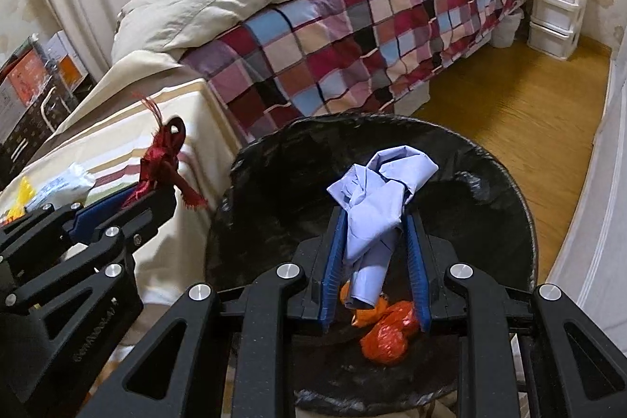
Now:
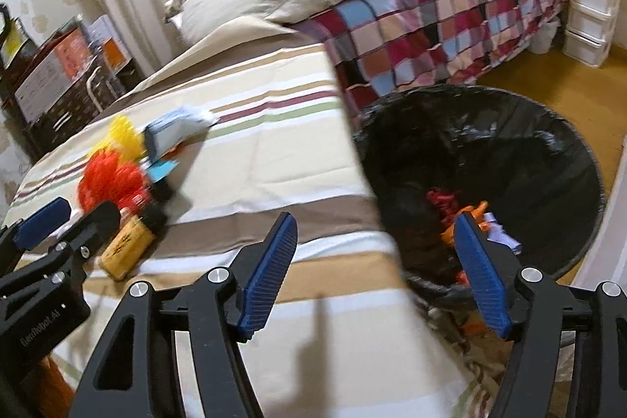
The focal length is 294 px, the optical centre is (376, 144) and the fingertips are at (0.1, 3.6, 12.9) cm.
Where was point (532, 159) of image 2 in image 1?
[455, 205]
